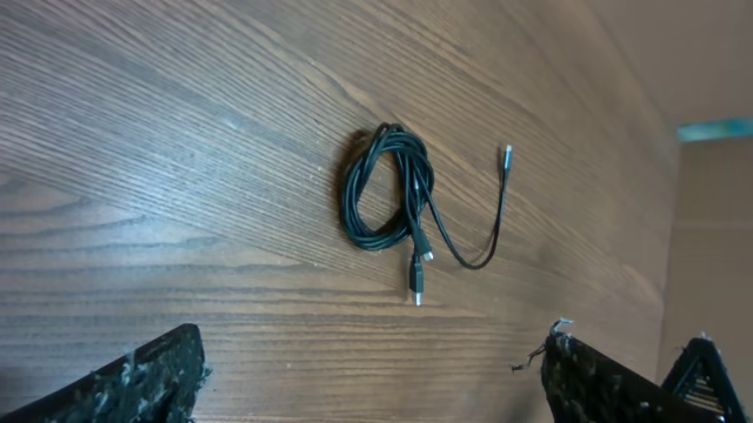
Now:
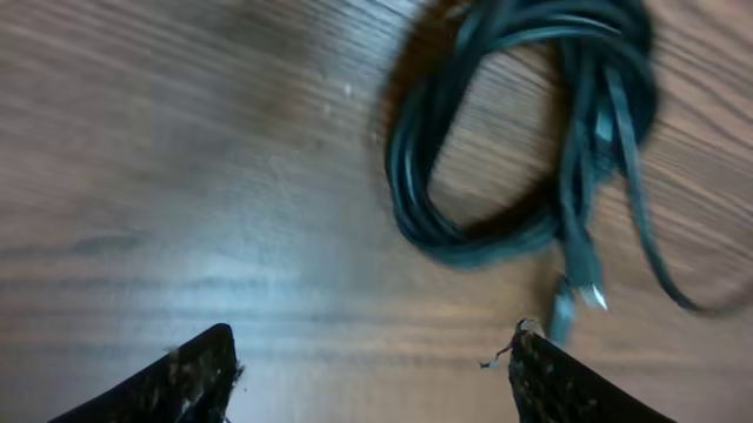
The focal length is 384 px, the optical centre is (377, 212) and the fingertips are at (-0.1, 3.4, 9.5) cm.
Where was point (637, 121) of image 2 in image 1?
[427, 181]
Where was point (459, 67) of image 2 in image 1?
[370, 163]
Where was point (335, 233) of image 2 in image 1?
[313, 235]
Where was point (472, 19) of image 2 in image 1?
[374, 142]
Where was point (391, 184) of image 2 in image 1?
[342, 213]
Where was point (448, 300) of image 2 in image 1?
[366, 277]
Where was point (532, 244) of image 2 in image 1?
[400, 237]
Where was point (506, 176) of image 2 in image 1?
[382, 210]
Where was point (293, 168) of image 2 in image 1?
[295, 204]
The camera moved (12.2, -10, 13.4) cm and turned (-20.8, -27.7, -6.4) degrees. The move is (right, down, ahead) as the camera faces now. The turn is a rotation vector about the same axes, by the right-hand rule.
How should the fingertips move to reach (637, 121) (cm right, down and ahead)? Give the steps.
Match in image 1: (427, 181)
Lens distortion: small
Corrected for the turn = (427, 181) rotated by (20.8, 27.7, 6.4) degrees = (684, 22)
Shift in y = 22 − 121 = -99 px
Pixels from centre = 22 − 212 = -190 px
Depth = (focal length × move down − pixels from centre × move ahead) ÷ shift = (384 × (-10) − (-190) × 13.4) ÷ (-99) = (-3840 − (-2546)) ÷ (-99) = -1294 ÷ (-99) = 13.1 cm
Right of the camera = (x − centre x) × depth ÷ focal length = (637 − 377) × 13.1 ÷ 384 = 8.9 cm
Down from the camera = (y − centre y) × depth ÷ focal length = (121 − 212) × 13.1 ÷ 384 = -3.1 cm
Offset = (right, down, depth) − fingertips = (8.9, -3.1, 13.1) − (-0.1, 3.4, 9.5) = (9.0, -6.5, 3.6) cm
Between the fingers? no
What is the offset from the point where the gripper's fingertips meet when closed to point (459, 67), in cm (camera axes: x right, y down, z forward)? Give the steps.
Match in image 1: (370, 163)
Lens distortion: small
Corrected for the turn = (370, 163) rotated by (20.8, 27.7, 6.4) degrees = (602, -2)
Shift in x = 602 − 459 = 143 px
Pixels from centre = 602 − 377 = 225 px
Depth = (focal length × move right − pixels from centre × move ahead) ÷ shift = (384 × 12.2 − 225 × 13.4) ÷ 143 = (4684.8 − 3015) ÷ 143 = 1669.8 ÷ 143 = 11.7 cm
Right of the camera = (x − centre x) × depth ÷ focal length = (459 − 377) × 11.7 ÷ 384 = 2.5 cm
Down from the camera = (y − centre y) × depth ÷ focal length = (67 − 212) × 11.7 ÷ 384 = -4.4 cm
Offset = (right, down, depth) − fingertips = (2.5, -4.4, 11.7) − (-0.1, 3.4, 9.5) = (2.6, -7.8, 2.2) cm
Between the fingers? no
